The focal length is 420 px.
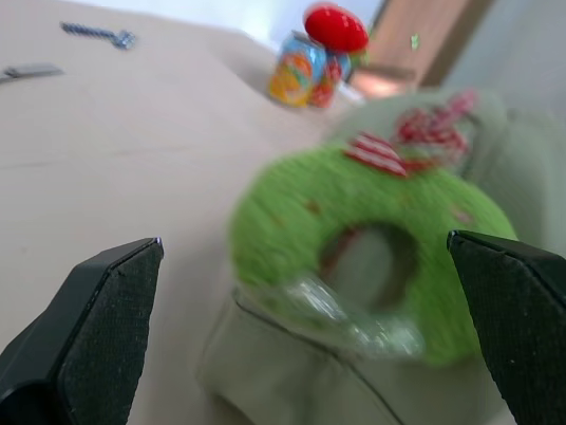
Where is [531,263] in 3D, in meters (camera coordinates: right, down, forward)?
(0.045, 0.009, 0.076)

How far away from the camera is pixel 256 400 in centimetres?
16.1

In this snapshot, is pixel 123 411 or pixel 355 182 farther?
pixel 355 182

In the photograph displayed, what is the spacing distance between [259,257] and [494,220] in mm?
66

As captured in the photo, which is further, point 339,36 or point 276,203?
point 339,36

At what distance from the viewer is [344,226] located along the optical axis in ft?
0.41

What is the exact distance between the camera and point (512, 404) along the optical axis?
7.7 centimetres

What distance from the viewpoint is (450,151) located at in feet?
0.43

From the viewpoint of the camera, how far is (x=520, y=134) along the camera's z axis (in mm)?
148

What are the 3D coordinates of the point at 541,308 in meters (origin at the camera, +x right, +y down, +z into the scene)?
(0.044, 0.016, 0.071)

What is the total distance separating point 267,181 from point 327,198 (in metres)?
0.02

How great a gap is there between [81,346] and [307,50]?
0.54 metres

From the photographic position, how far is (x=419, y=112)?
0.476ft

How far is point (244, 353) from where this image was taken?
161mm

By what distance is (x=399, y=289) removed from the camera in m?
0.12

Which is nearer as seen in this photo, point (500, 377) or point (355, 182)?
point (500, 377)
